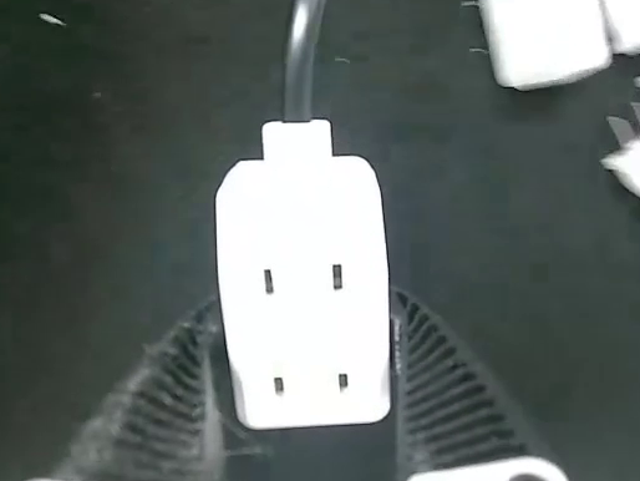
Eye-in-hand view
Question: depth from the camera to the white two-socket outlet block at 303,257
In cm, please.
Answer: 11cm

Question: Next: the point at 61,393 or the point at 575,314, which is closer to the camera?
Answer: the point at 61,393

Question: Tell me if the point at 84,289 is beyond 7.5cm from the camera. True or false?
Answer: true

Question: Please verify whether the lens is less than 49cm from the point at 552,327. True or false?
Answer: true

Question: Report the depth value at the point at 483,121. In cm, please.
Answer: 20cm

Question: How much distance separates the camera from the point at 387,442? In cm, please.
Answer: 20cm

